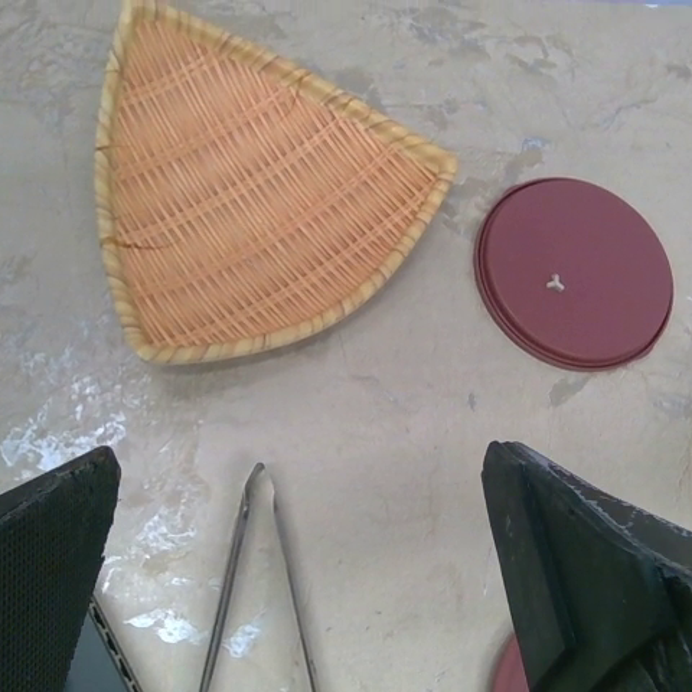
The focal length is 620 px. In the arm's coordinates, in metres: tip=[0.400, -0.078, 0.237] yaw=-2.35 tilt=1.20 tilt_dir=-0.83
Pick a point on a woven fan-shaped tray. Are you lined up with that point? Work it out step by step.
Woven fan-shaped tray: pixel (273, 191)
Spot straight below the gripper: (278, 527)
Offset right in the image ≈ -0.012 m
Offset up in the image ≈ 0.214 m
Image right, in the arm's axes = (cos(yaw), sin(yaw)) = (cos(-2.35), sin(-2.35)) = (-0.703, -0.711)
Image up, in the arm's axes = (-sin(yaw), cos(yaw)) = (0.711, -0.703)
Move = offset right × image right + offset up × image up = -0.012 × (-0.703, -0.711) + 0.214 × (0.711, -0.703) = (0.161, -0.142) m
Goal = tip + move = (0.400, -0.078) + (0.161, -0.142) = (0.561, -0.220) m
Distance to move = √(0.161² + (-0.142)²) = 0.215 m
Lined up (within 0.02 m)? 0.215 ≥ 0.02, so no
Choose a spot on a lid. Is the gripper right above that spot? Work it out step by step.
Lid: pixel (574, 277)
Spot straight below the gripper: (278, 527)
Offset right in the image ≈ 0.193 m
Offset up in the image ≈ 0.164 m
Image right, in the arm's axes = (cos(yaw), sin(yaw)) = (cos(-2.35), sin(-2.35)) = (-0.703, -0.711)
Image up, in the arm's axes = (-sin(yaw), cos(yaw)) = (0.711, -0.703)
Move = offset right × image right + offset up × image up = 0.193 × (-0.703, -0.711) + 0.164 × (0.711, -0.703) = (-0.019, -0.253) m
Goal = tip + move = (0.400, -0.078) + (-0.019, -0.253) = (0.381, -0.331) m
Distance to move = √((-0.019)² + (-0.253)²) = 0.254 m
Lined up (within 0.02 m)? 0.254 ≥ 0.02, so no
